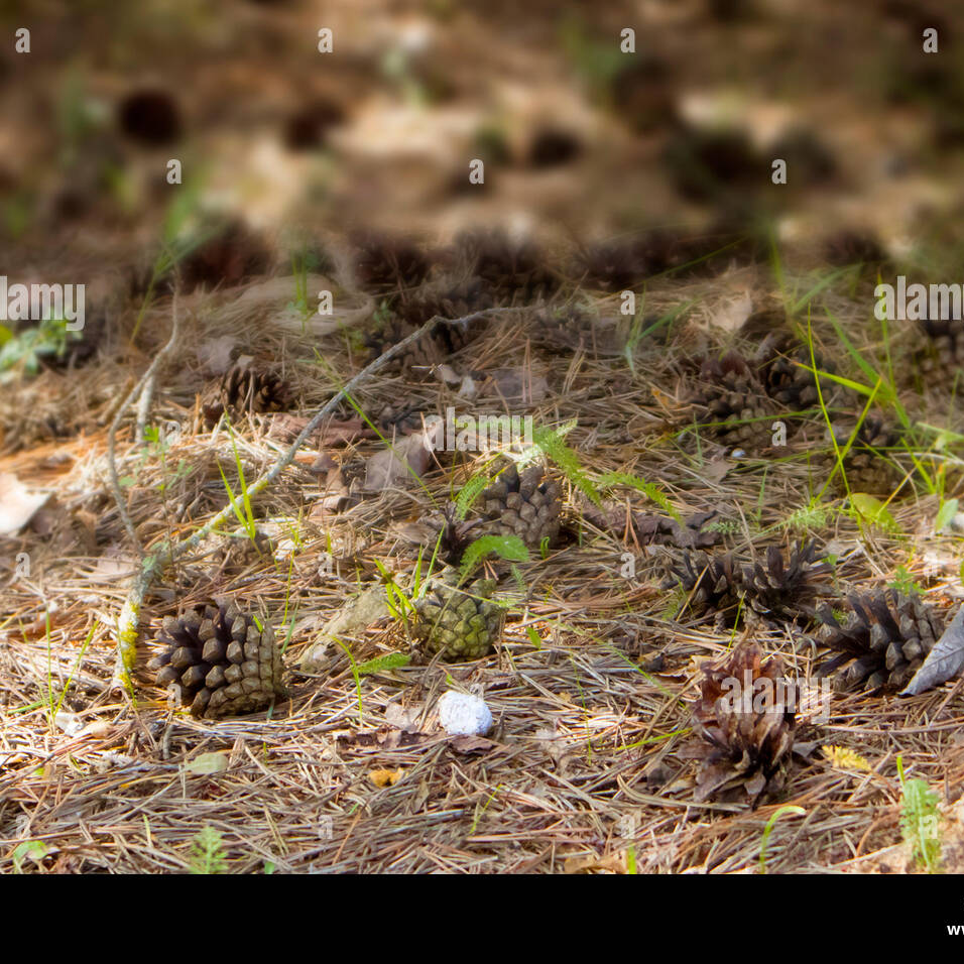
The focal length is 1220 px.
Is the breadth of the fern-like seedling located at (920, 821) smaller than 0.025 meters?
yep

The pine cone located at (744, 727): how long? Measure in m. Just the number.
0.050

how big is the small green plant located at (245, 489) lengthwise
Measure in m. Just the number.
0.048

Find the depth of the fern-like seedling located at (920, 821). Measure in m. Just the number.
0.381

Which one is farther, camera-wise: the small green plant located at (245, 489) or the pine cone located at (744, 727)?
small green plant

